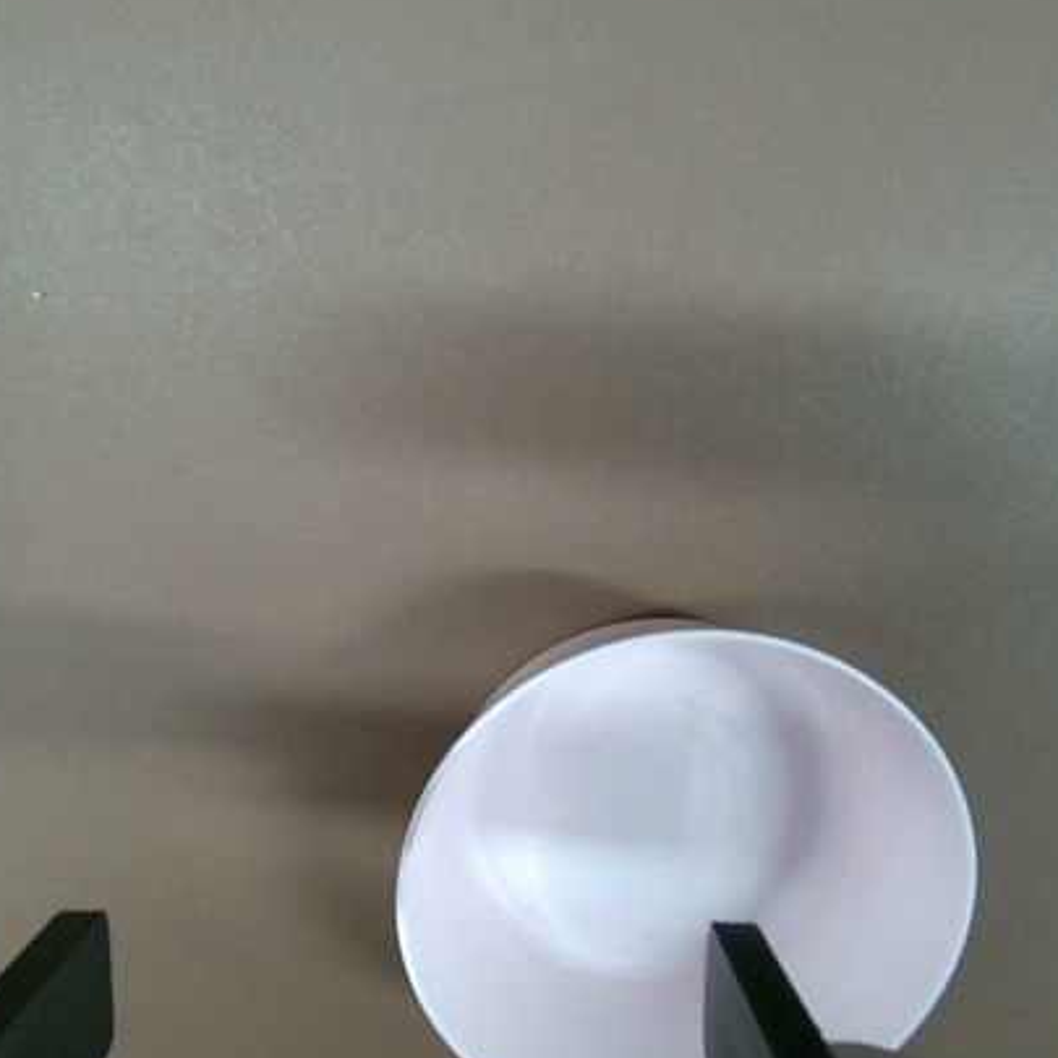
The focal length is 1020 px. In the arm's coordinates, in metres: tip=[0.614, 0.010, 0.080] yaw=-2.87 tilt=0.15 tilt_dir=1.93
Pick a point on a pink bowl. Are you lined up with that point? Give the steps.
Pink bowl: at (688, 873)
Where the gripper would land: (419, 846)
Offset right in the image ≈ 0.064 m
Offset up in the image ≈ -0.027 m
Image right, in the arm's axes = (cos(yaw), sin(yaw)) = (cos(-2.87), sin(-2.87)) = (-0.963, -0.268)
Image up, in the arm's axes = (-sin(yaw), cos(yaw)) = (0.268, -0.963)
Move = offset right * image right + offset up * image up = 0.064 * (-0.963, -0.268) + (-0.027) * (0.268, -0.963) = (-0.069, 0.009) m
Goal = tip + move = (0.614, 0.010) + (-0.069, 0.009) = (0.545, 0.019) m
Distance to move = sqrt((-0.069)^2 + 0.009^2) = 0.070 m
Lined up (within 0.02 m)? 0.070 >= 0.02, so no
